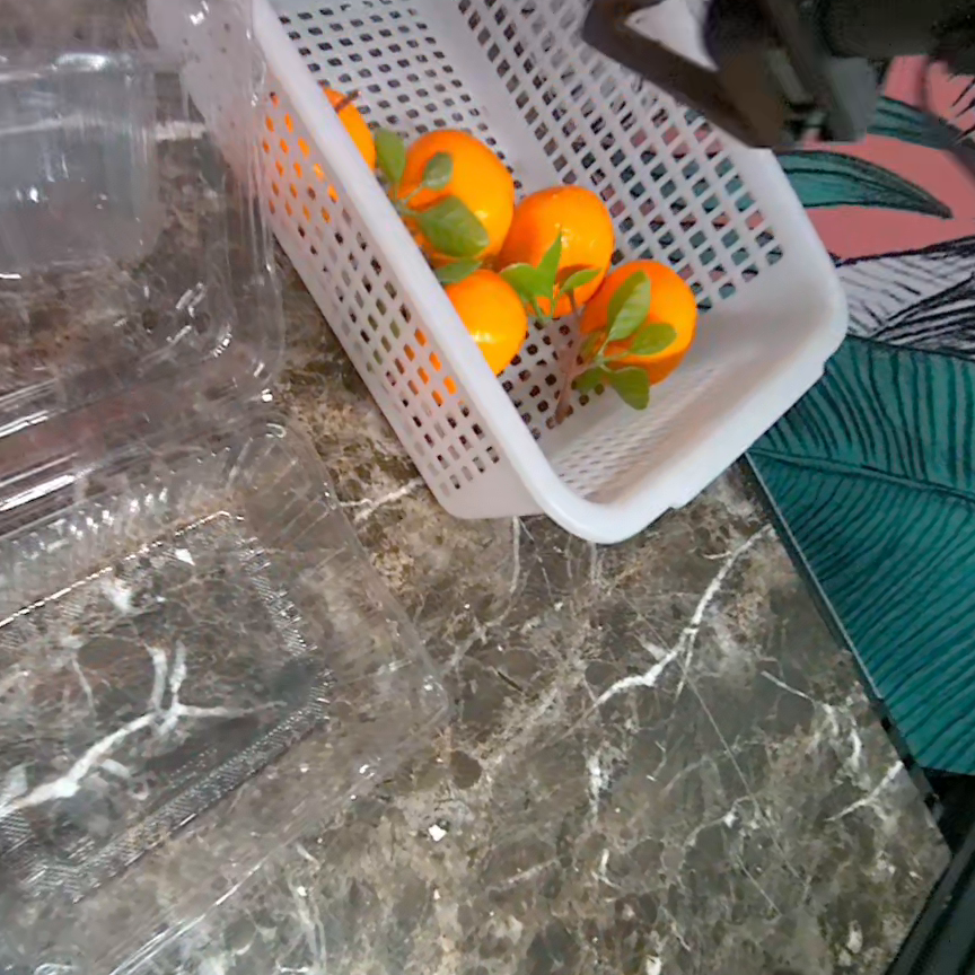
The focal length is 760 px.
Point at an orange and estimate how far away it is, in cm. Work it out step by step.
Position in the image: (483, 298)
Edge pixels: (470, 274), (516, 354)
Size in pixels = sqrt((516 - 470)^2 + (354 - 274)^2) = 92 px
Physical size: about 3.9 cm
Depth = focal length * physical size / size in pixels = 760 * 3.9 / 92 = 32.2 cm
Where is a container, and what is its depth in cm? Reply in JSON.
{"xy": [423, 20], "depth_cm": 44.9}
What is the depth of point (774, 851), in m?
0.43
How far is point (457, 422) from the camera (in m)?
0.31
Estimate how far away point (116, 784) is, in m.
0.28
